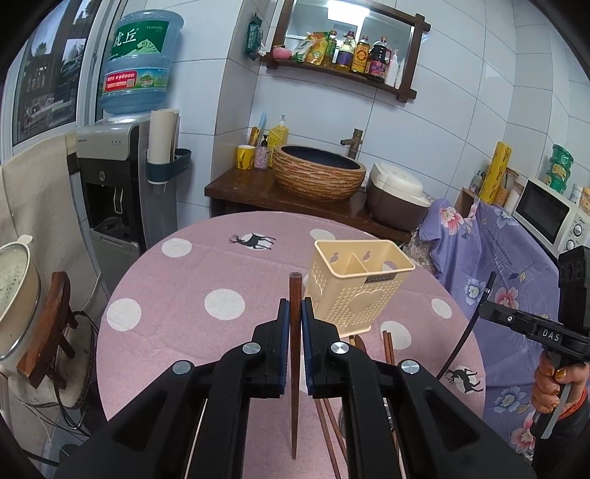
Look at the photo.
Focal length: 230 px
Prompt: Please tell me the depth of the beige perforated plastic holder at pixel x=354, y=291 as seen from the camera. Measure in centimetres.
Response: 27.6 centimetres

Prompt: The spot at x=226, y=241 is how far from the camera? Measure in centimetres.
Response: 51.6 centimetres

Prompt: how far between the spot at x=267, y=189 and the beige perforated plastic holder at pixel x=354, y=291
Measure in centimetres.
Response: 64.5 centimetres

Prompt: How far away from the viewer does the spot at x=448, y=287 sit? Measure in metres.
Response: 0.745 metres

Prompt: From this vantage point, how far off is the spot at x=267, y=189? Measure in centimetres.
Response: 83.0 centimetres

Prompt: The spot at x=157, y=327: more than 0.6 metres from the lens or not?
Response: no

